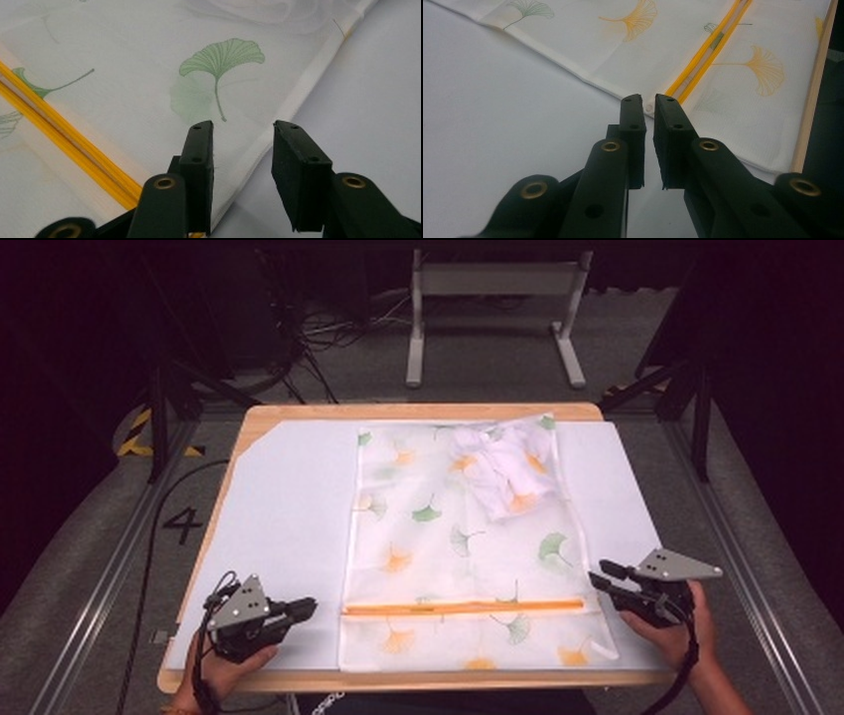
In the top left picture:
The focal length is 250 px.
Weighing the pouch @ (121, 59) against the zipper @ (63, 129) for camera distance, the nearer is the zipper.
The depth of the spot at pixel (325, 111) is 178 mm.
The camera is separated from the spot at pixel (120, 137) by 157 mm.
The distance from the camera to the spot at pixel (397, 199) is 141 mm.
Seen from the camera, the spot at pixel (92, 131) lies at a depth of 159 mm.
